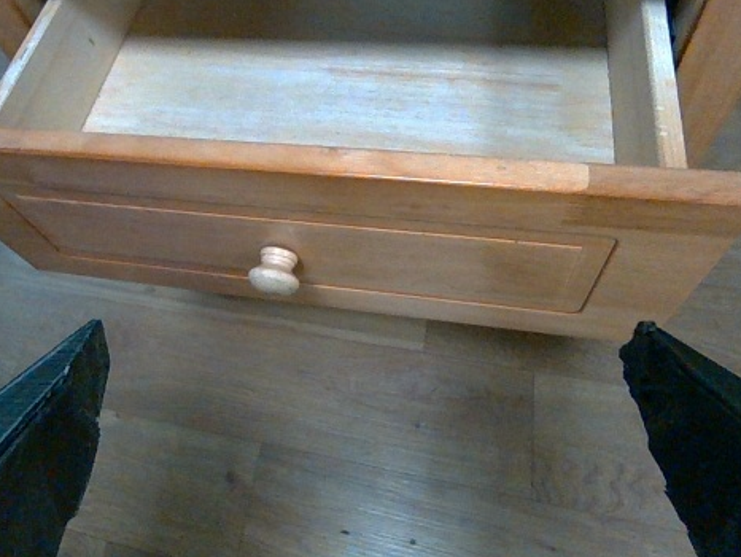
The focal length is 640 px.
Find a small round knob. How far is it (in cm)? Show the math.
Location: (274, 271)
Opposite edges: (273, 245), (273, 295)
Apparent size = 295 - 245 = 50 px
Physical size ≈ 2.3 cm
Depth = focal length × physical size / apparent size = 640 × 2.3 / 50 = 29.4 cm
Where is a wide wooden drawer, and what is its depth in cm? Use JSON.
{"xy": [318, 244], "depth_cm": 29.4}
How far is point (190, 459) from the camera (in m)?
0.59
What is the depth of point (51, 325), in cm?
69.7
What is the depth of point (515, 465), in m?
0.55
